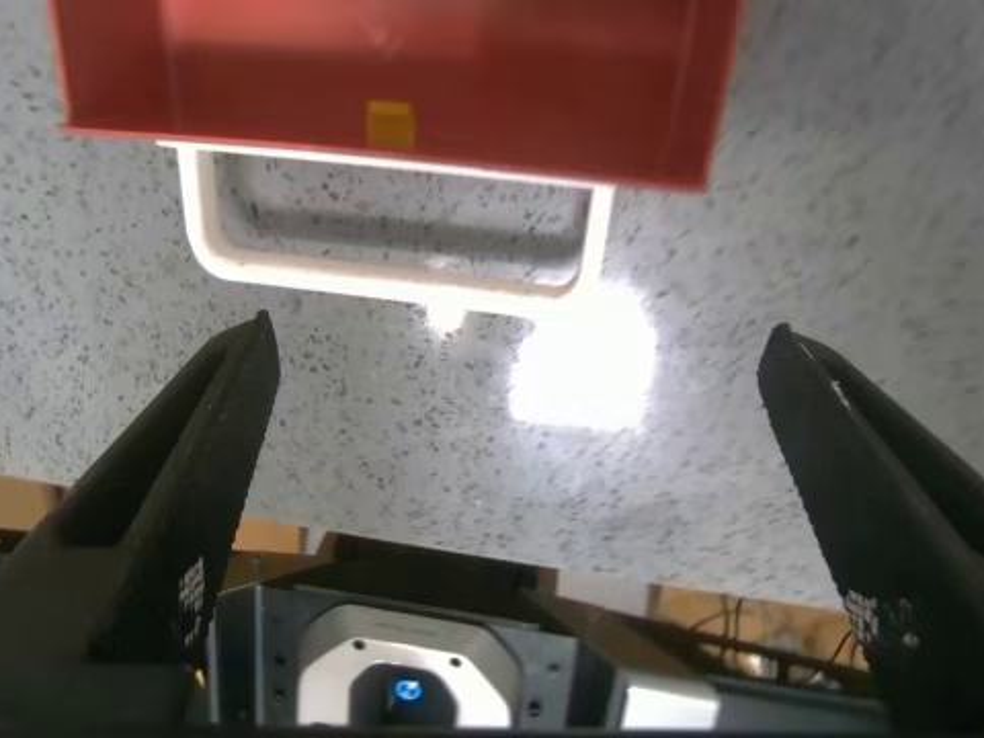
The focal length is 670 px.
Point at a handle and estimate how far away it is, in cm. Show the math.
Position in the image: (279, 269)
Edges: (182, 204), (601, 255)
Size in the image = sqrt((601 - 182)^2 + (255 - 204)^2) = 422 px
Actual size ≈ 14.8 cm
Depth = focal length * actual size / size in the image = 670 * 14.8 / 422 = 23.5 cm
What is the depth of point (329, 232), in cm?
27.2
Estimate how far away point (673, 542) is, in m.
0.308
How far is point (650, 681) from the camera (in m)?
0.376
